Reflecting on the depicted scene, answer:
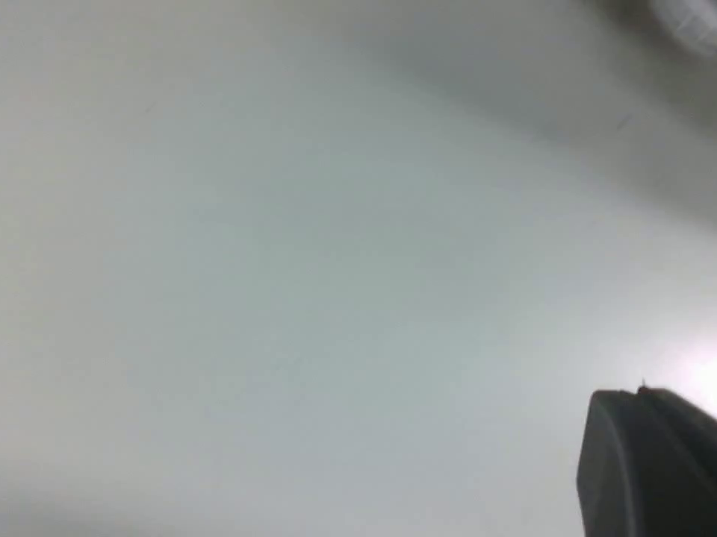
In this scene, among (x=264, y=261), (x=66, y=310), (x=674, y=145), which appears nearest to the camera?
(x=66, y=310)

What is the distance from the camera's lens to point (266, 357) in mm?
276

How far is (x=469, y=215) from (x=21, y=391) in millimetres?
212

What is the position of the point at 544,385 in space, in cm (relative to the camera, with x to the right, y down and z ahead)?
(9.4, 6.0, 33.9)

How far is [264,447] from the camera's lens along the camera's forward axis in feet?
0.885

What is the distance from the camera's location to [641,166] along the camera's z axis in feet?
1.343

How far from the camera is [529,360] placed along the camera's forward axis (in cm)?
33.8

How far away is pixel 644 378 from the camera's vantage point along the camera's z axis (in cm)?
37.2

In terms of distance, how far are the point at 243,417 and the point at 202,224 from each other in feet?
0.259

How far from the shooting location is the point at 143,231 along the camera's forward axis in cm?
26.2

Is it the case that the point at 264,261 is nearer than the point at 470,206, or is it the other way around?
the point at 264,261

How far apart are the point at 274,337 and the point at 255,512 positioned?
0.069 m

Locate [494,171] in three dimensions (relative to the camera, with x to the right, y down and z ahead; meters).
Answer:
(0.071, -0.051, 0.353)

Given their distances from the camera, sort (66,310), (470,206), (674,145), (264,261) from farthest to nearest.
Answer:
(674,145), (470,206), (264,261), (66,310)

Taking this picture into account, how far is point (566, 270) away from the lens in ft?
1.186

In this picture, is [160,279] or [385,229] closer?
[160,279]

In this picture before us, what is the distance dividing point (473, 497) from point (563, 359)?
3.46 inches

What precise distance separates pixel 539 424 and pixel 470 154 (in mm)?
141

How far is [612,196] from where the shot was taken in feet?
1.281

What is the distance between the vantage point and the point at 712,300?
1.354 ft

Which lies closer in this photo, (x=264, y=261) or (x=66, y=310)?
(x=66, y=310)

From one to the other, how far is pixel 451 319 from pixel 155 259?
139 millimetres

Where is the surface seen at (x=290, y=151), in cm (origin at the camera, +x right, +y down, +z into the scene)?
(-3.0, -5.2, 29.9)
